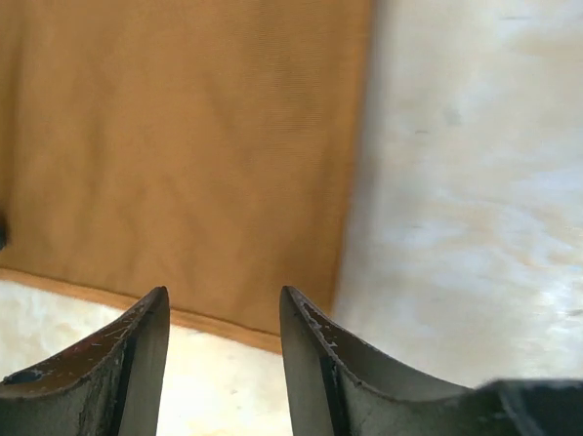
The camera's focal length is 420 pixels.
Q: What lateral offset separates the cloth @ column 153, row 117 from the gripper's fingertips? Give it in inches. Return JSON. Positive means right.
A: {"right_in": -1.3}
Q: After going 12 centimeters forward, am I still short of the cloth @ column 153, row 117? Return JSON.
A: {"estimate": false}
